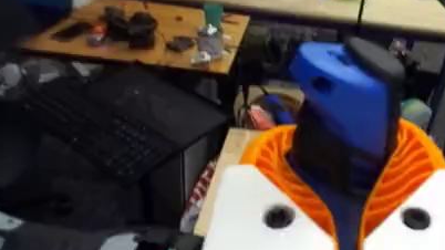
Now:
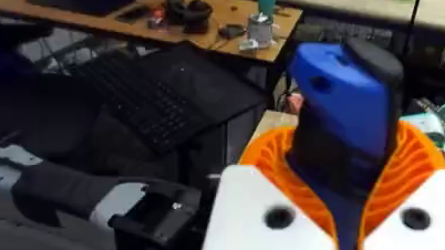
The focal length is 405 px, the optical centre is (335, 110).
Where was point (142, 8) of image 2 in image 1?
[79, 24]
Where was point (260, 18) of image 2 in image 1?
[210, 29]
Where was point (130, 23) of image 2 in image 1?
[67, 42]
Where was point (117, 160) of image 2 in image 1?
[64, 185]
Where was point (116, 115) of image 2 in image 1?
[74, 148]
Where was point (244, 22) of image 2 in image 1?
[192, 33]
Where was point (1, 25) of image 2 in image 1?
out of view
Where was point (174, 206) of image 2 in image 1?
out of view
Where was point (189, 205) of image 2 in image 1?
out of view
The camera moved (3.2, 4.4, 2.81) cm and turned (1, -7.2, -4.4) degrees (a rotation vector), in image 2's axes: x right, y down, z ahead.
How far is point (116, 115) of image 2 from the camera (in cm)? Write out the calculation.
Match in image 1: (74, 148)
Lens distortion: small
With the camera's turn undone = (74, 148) rotated by (-1, 7.2, 4.4) degrees = (138, 135)
Shift in x = 138 − 116 = 22 px
Pixels from centre = 138 − 335 = -197 px
Depth = (focal length × move right − pixels from centre × move ahead) ÷ shift = (405 × 3.2 − (-197) × 2.81) ÷ 22 = (1296 − (-553.57)) ÷ 22 = 1849.57 ÷ 22 = 84.1 cm
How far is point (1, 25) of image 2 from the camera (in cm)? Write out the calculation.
Match in image 1: out of view, so can't triangulate
Depth ≈ 154.8 cm
